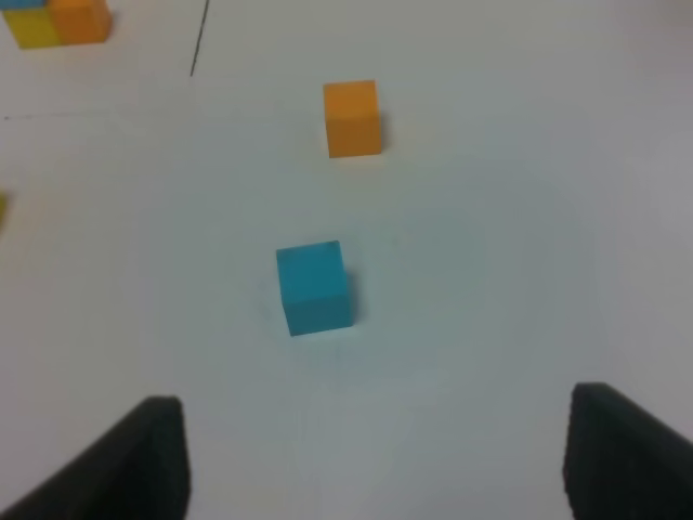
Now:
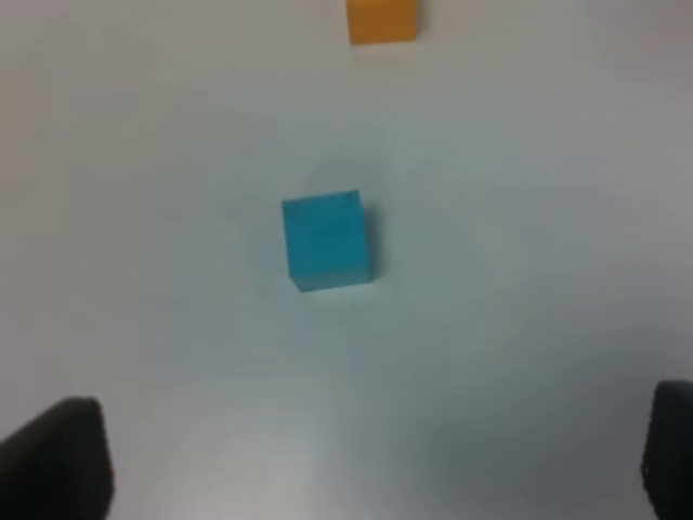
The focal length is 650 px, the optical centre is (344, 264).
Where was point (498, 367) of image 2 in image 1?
[463, 382]
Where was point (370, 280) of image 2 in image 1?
[351, 324]
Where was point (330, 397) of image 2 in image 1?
[319, 415]
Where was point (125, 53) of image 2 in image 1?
[155, 185]
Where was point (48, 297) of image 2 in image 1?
[73, 353]
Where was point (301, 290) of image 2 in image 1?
[293, 332]
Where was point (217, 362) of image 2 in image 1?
[218, 394]
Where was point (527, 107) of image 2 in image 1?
[468, 203]
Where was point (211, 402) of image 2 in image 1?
[212, 426]
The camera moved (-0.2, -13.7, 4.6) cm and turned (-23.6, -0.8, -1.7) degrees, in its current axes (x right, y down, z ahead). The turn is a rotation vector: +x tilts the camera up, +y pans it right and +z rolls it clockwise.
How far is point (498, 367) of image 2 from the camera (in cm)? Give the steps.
Same point in image 1: (463, 382)
Lens distortion: small
With the camera's turn undone = (463, 382) rotated by (23.6, 0.8, 1.7) degrees = (474, 114)
Disparity in y = 114 - 367 = -253 px
Pixels from centre = 114 - 264 = -150 px
Depth = (focal length × move down - pixels from centre × move ahead) / disparity = (650 × (-13.7) - (-150) × 4.6) / (-253) = (-8905 - (-690)) / (-253) = -8215 / (-253) = 32.5 cm
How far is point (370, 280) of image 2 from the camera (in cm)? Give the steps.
Same point in image 1: (351, 324)
Lens distortion: small
With the camera's turn undone = (351, 324) rotated by (23.6, 0.8, 1.7) degrees = (363, 49)
Disparity in y = 49 - 280 = -231 px
Pixels from centre = 49 - 264 = -215 px
Depth = (focal length × move down - pixels from centre × move ahead) / disparity = (650 × (-13.7) - (-215) × 4.6) / (-231) = (-8905 - (-989)) / (-231) = -7916 / (-231) = 34.3 cm
